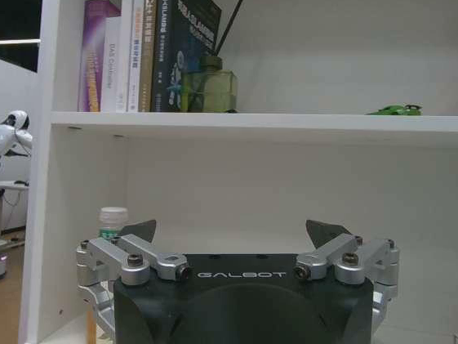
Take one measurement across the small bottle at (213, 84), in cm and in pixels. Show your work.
Physical size ≈ 9.2 cm
Endpoints: (183, 84), (237, 84)
Size in pixels = 237 - 183 = 54 px
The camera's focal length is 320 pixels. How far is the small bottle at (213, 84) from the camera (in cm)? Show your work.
Distance = focal length · physical size / size in pixels = 320 · 9.2 / 54 = 54.5 cm
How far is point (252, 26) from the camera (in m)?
0.661
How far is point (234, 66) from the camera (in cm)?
66.6
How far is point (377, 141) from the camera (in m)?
0.510
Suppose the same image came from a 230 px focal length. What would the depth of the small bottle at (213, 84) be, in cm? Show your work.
Distance = focal length · physical size / size in pixels = 230 · 9.2 / 54 = 39.2 cm
